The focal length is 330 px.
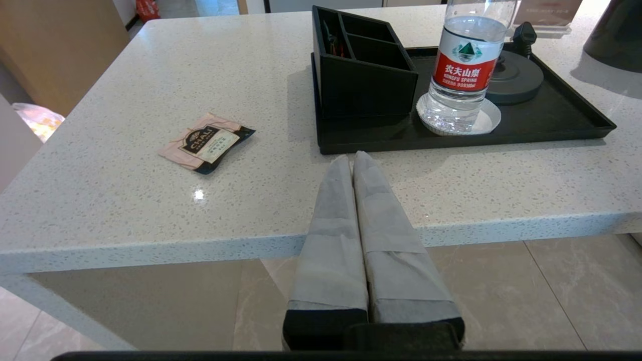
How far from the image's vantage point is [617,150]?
38.7cm

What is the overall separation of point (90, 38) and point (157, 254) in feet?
8.08

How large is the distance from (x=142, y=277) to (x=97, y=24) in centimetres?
241.4

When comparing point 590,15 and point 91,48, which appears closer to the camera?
point 590,15

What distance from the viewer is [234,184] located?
360 millimetres

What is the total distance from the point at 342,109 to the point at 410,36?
1.032 feet

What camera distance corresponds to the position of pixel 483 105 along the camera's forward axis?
41.7 centimetres

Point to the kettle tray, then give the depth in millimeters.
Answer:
(551, 115), 429 millimeters

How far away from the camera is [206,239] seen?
0.31 m

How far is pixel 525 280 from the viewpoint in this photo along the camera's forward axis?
1167mm

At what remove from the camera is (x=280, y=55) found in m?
0.57

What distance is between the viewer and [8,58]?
1.51 meters

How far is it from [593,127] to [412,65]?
22.8cm

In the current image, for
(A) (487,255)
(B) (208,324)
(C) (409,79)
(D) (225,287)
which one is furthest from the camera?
(A) (487,255)

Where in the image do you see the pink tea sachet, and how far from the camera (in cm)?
(206, 143), 39.8 cm

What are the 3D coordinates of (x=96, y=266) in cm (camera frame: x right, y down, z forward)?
(-22.9, 8.2, 32.8)

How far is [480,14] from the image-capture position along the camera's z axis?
312mm

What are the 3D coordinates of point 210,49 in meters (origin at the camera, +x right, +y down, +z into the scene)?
(-0.208, -0.252, 0.600)

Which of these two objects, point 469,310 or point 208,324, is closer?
point 208,324
